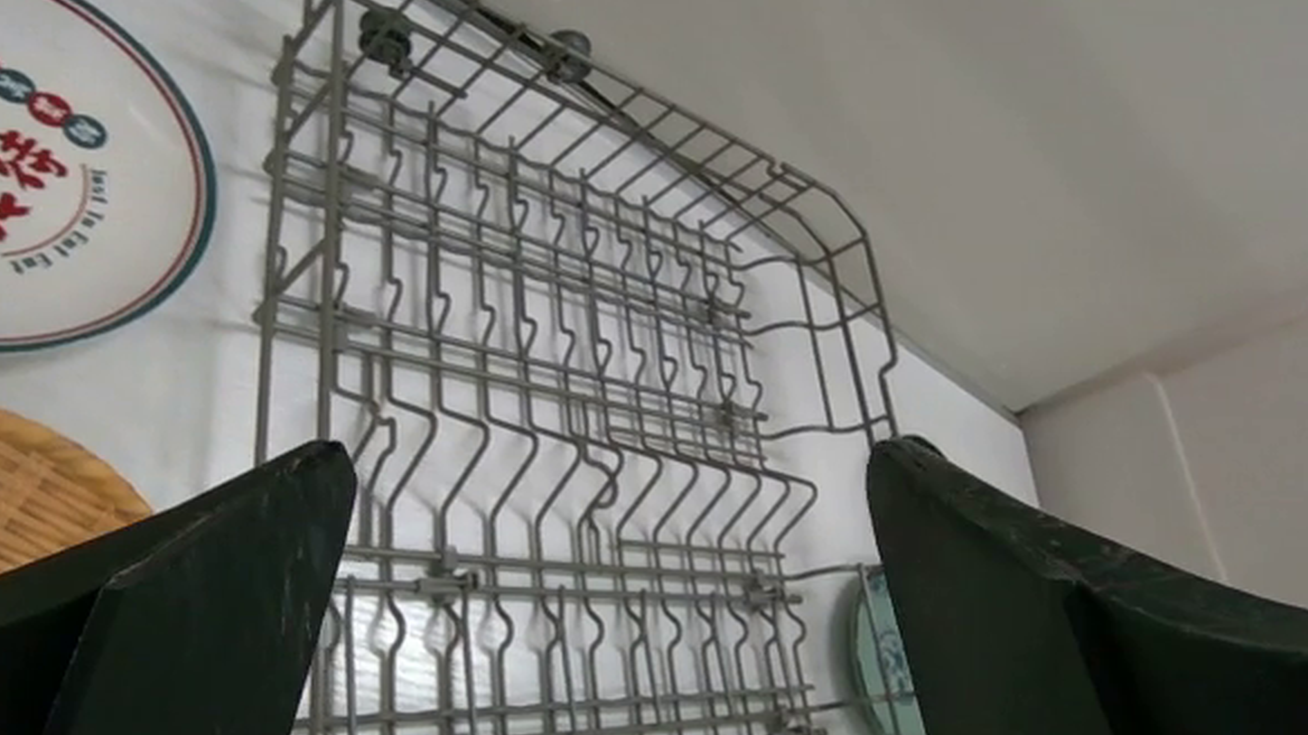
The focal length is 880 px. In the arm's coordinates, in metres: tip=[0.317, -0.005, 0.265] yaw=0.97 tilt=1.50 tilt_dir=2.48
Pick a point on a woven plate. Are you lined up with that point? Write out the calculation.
Woven plate: pixel (14, 494)
Going straight down, the gripper lands at: (136, 704)
Offset right in the image ~ -0.060 m
Offset up in the image ~ 0.056 m
Image right, in the arm's axes = (cos(yaw), sin(yaw)) = (cos(0.97), sin(0.97)) = (0.565, 0.825)
Image up, in the arm's axes = (-sin(yaw), cos(yaw)) = (-0.825, 0.565)
Move = offset right * image right + offset up * image up = -0.060 * (0.565, 0.825) + 0.056 * (-0.825, 0.565) = (-0.080, -0.018) m
Goal = tip + move = (0.317, -0.005) + (-0.080, -0.018) = (0.237, -0.023) m
Distance to move = sqrt((-0.080)**2 + (-0.018)**2) = 0.082 m
Lined up (within 0.02 m)? 0.082 >= 0.02, so no
